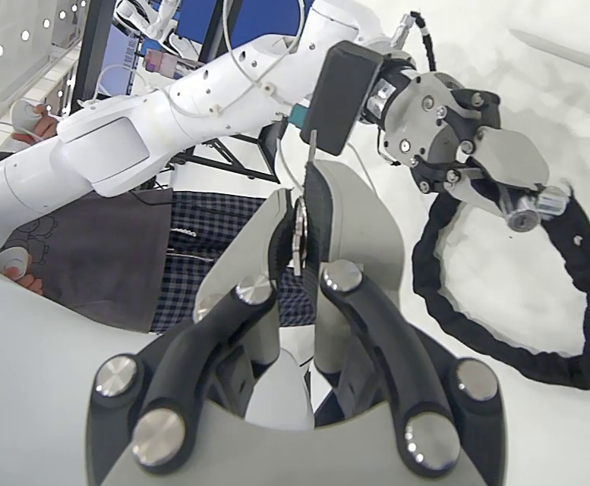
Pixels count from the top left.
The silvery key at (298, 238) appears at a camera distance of 4.5 in.
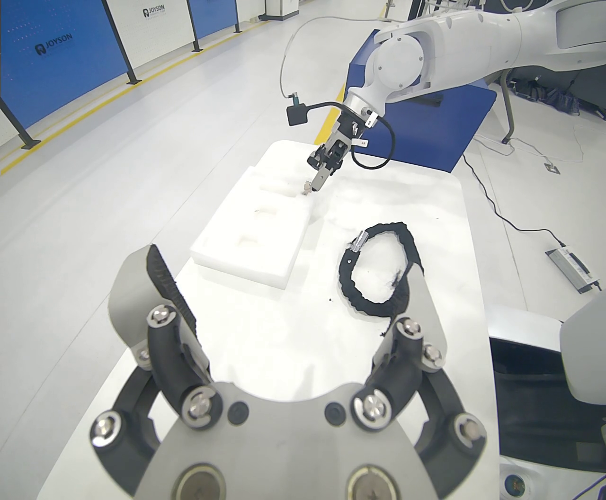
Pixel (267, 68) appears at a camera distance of 114.1 in.
